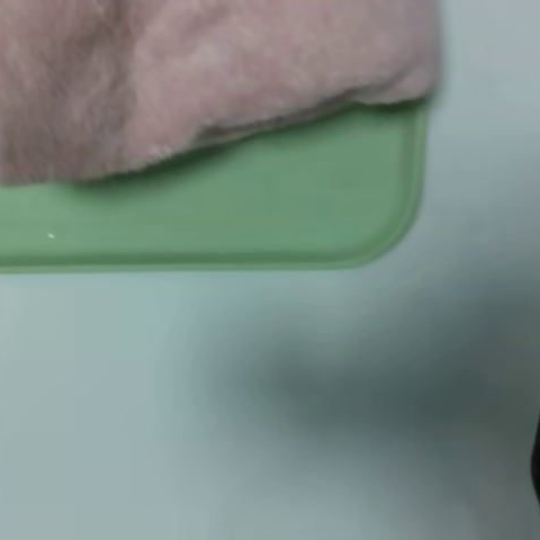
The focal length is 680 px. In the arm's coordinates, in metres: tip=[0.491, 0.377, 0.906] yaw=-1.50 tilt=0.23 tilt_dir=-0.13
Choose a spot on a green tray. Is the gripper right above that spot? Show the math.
Green tray: pixel (322, 194)
Going straight down, the gripper lands at: (213, 278)
Gap right in the image ~ 0.044 m
Gap up in the image ~ 0.034 m
Image right, in the arm's axes = (cos(yaw), sin(yaw)) = (cos(-1.50), sin(-1.50)) = (0.071, -0.997)
Image up, in the arm's axes = (-sin(yaw), cos(yaw)) = (0.997, 0.071)
Move = gap right * image right + gap up * image up = 0.044 * (0.071, -0.997) + 0.034 * (0.997, 0.071) = (0.037, -0.041) m
New position = tip + move = (0.491, 0.377) + (0.037, -0.041) = (0.528, 0.336) m
Length of the move = sqrt(0.037**2 + (-0.041)**2) = 0.055 m
Lined up (within 0.02 m)? 0.055 >= 0.02, so no
